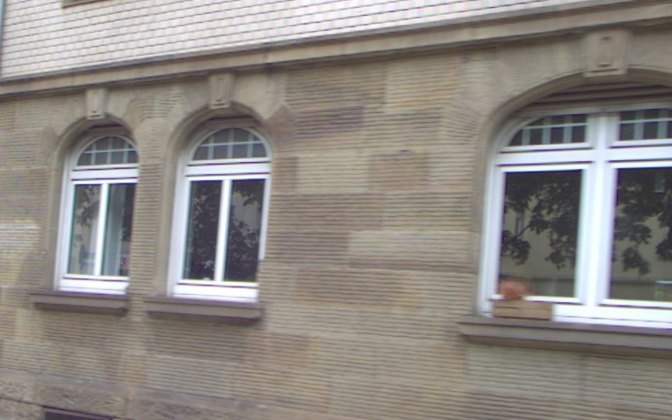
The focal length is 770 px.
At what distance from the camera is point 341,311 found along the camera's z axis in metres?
6.37

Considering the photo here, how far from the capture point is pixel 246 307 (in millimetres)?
6623

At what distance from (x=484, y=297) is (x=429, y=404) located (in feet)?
3.00

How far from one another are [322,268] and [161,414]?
199 cm

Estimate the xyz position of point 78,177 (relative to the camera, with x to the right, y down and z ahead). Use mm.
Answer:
(-2732, -341, 8058)

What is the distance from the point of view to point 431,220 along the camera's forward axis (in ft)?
20.4

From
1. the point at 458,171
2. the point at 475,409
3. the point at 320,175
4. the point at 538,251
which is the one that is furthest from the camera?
the point at 538,251

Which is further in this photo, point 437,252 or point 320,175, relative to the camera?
point 320,175

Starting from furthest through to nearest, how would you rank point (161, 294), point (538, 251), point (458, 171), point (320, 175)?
1. point (538, 251)
2. point (161, 294)
3. point (320, 175)
4. point (458, 171)

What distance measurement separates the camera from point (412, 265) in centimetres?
619

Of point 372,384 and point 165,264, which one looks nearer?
point 372,384

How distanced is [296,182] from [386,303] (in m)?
1.30

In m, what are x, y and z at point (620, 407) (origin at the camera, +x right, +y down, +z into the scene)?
(1.93, 1.31, 5.44)

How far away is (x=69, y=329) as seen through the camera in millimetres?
7496

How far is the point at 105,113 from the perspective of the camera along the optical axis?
774 centimetres

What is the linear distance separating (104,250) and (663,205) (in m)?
6.58

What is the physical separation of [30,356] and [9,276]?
905 mm

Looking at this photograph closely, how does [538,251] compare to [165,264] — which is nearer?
[165,264]

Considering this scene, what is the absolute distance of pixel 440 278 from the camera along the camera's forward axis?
6105 millimetres

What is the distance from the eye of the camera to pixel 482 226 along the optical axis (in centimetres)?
619

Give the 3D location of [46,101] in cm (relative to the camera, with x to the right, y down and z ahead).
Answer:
(-308, -111, 812)

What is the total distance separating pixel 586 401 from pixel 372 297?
175 cm

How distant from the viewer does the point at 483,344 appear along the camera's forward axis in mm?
5884
